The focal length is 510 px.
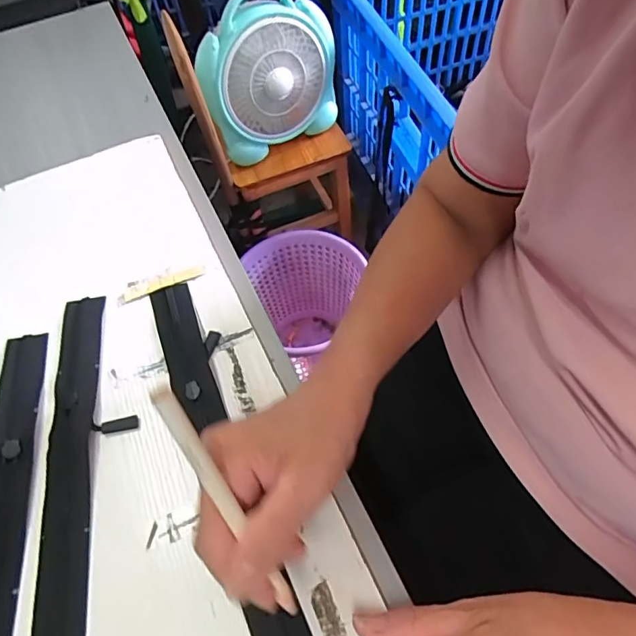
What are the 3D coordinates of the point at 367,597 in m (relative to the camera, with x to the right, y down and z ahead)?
(0.029, 0.162, 0.293)

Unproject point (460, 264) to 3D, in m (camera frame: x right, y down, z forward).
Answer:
(0.107, -0.040, 0.384)

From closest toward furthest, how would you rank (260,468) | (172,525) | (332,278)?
1. (260,468)
2. (172,525)
3. (332,278)

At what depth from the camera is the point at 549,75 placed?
0.247 m

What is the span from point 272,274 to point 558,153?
84.9 cm

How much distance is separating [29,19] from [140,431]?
555mm

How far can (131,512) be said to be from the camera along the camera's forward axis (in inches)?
12.70

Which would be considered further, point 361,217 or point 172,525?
point 361,217

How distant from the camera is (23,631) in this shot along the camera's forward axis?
29.5cm

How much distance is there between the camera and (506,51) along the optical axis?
0.276 metres

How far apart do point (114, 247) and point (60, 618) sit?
0.381 metres

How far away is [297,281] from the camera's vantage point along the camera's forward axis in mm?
1124

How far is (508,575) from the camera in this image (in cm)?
41.9

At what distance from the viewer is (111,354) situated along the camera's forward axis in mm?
381

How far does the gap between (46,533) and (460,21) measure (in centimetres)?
119.9

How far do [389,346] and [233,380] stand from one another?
4.47 inches

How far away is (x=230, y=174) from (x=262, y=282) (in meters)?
0.243

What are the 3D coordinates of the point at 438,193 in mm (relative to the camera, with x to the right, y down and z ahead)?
(88, -91, 375)

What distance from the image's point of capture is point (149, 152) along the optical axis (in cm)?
51.0

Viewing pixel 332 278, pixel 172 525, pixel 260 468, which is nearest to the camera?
pixel 260 468

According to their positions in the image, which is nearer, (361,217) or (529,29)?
(529,29)

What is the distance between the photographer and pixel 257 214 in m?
0.974

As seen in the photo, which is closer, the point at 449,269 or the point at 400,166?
the point at 449,269
